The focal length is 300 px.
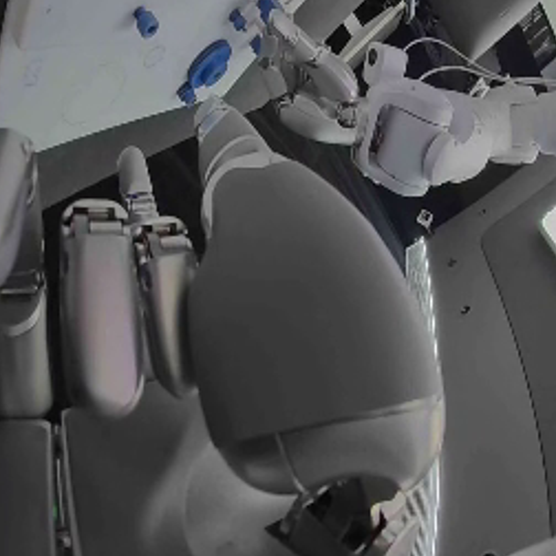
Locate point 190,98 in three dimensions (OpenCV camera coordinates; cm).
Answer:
(-9.9, -16.7, 30.7)

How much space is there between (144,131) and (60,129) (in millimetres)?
164

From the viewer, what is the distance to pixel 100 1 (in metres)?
0.103

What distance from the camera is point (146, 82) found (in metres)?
0.234

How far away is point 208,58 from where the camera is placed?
271mm

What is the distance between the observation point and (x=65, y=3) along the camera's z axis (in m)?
0.087

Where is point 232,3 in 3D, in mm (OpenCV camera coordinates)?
(-35, -206, 226)

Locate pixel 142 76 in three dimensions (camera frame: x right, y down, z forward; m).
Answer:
(-0.119, -0.144, 0.219)

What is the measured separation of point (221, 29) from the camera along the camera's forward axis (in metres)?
0.257

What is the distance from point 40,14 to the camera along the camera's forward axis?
3.16 inches

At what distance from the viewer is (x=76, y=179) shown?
287mm

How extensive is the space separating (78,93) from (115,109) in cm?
6.5

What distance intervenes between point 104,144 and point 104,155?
24 mm

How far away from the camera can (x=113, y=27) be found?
0.128 meters

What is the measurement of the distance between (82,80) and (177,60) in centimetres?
11.4

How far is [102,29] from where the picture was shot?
0.398ft

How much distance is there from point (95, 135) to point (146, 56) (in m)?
0.103
